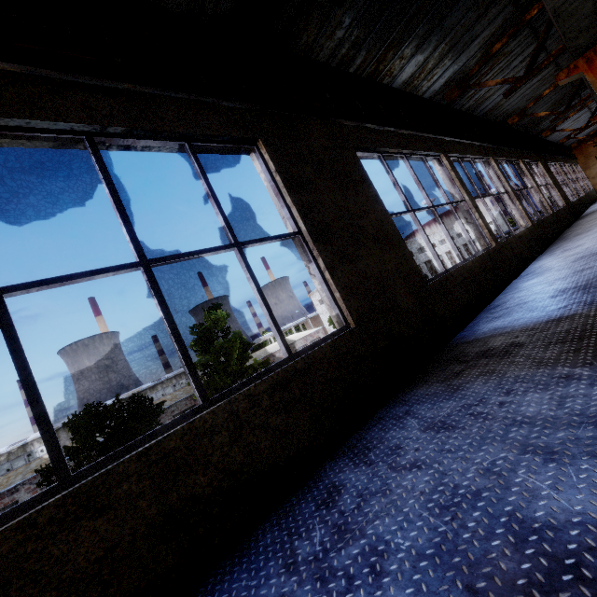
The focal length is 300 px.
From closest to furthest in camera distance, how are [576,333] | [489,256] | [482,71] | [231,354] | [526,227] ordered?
[576,333] < [489,256] < [482,71] < [526,227] < [231,354]

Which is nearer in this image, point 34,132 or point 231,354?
point 34,132

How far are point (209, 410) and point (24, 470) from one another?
82.8 ft

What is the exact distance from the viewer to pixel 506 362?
288 cm

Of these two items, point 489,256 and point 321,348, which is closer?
point 321,348

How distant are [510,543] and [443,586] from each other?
1.07ft

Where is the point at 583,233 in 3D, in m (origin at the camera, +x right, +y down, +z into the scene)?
(8.70, -1.98, 9.11)

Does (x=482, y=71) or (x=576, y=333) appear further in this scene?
(x=482, y=71)

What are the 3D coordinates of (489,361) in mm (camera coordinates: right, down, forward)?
(1990, 657, 3113)

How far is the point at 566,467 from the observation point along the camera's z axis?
4.70 feet

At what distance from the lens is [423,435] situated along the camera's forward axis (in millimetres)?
2336

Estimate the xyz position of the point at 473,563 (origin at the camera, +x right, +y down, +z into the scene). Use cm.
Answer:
(71, 107, 121)

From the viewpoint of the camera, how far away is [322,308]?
57719 millimetres

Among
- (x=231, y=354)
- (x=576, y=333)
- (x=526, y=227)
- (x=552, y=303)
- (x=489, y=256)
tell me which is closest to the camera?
(x=576, y=333)

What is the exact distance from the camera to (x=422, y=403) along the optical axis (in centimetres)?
291

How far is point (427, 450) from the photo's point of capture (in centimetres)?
212

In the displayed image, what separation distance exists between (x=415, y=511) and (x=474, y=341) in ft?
9.76

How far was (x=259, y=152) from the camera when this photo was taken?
380cm

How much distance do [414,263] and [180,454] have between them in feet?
13.6

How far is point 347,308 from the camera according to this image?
355 centimetres

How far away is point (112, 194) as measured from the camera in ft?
8.39

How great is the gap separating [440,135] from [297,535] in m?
8.85

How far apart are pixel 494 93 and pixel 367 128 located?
8.03 m
